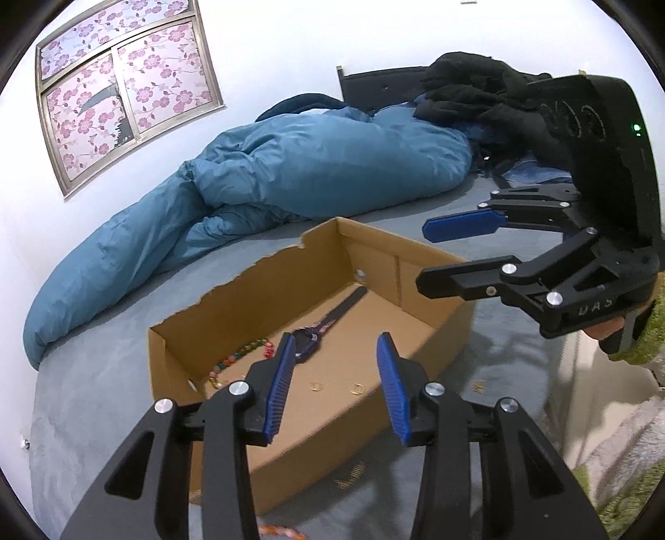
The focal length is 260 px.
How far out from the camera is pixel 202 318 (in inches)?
11.09

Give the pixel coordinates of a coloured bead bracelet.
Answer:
[240,355]

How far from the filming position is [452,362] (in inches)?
10.00

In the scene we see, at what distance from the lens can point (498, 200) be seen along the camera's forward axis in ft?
0.482

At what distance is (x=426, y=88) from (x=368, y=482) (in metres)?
1.013

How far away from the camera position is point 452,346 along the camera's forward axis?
0.224m

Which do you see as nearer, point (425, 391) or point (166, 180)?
point (425, 391)

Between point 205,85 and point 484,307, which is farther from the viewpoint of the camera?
point 205,85

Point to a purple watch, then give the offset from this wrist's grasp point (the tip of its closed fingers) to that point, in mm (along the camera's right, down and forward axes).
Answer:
(308,339), offset (-32, 39, 185)

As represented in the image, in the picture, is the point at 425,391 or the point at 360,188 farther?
the point at 360,188

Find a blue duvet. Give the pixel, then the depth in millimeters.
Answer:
(312, 175), 481 millimeters

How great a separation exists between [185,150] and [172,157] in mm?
103

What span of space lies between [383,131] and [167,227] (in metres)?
0.563

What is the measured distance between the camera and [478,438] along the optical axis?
6.0 cm

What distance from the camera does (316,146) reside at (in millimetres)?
467

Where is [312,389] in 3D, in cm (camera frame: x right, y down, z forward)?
(-2.4, 12.3, 27.1)

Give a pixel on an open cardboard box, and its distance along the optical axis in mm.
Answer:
(249, 287), 310 mm

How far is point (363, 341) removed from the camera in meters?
0.311

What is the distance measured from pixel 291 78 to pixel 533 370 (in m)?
2.300

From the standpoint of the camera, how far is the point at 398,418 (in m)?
0.073

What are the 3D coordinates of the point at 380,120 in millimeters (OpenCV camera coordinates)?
(182, -620, 846)
